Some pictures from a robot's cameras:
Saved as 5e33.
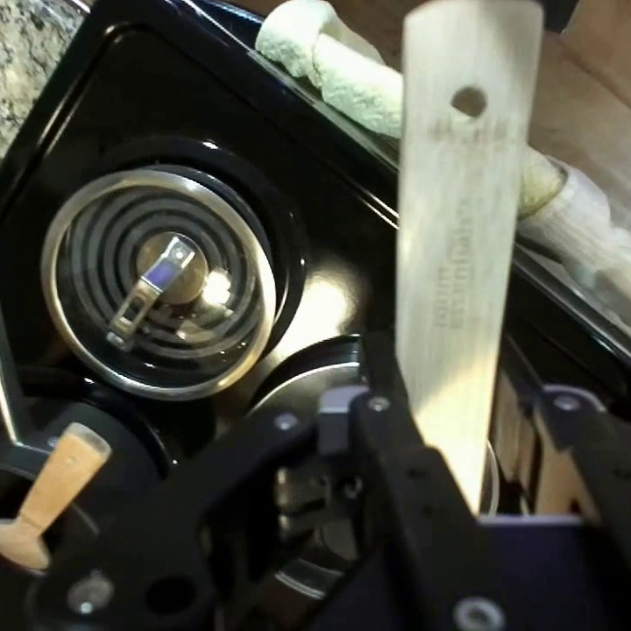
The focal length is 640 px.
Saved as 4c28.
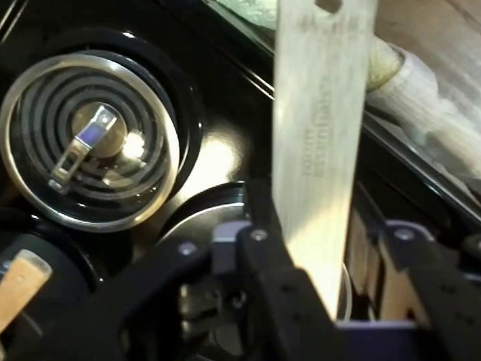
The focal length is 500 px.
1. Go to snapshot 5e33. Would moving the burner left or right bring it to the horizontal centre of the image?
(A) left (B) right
B
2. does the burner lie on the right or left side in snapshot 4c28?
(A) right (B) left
B
